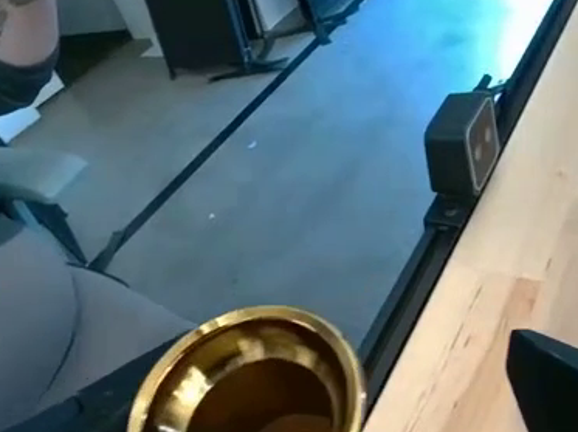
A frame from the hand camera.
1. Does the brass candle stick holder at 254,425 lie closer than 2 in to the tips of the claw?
Yes.
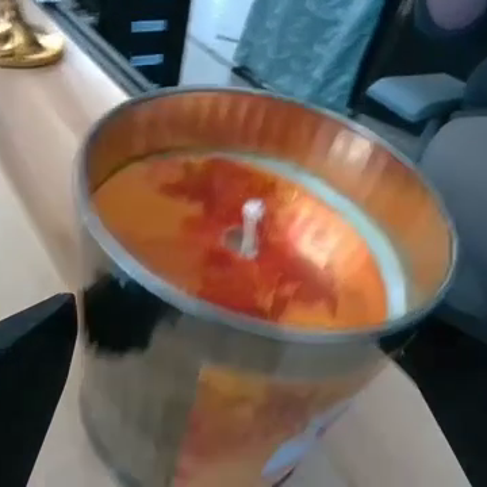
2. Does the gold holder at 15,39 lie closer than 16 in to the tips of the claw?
Yes.
